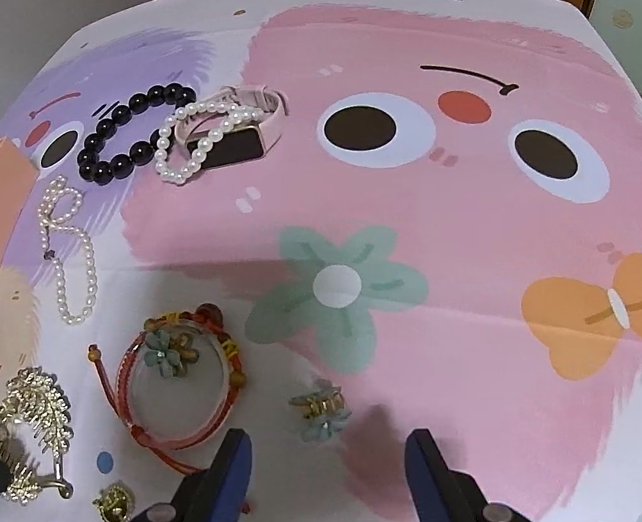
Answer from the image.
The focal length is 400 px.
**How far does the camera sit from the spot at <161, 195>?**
about 212mm

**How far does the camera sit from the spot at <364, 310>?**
about 162mm

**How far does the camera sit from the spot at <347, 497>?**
about 125mm

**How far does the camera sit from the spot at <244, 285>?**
about 175mm

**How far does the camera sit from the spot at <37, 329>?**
about 181mm

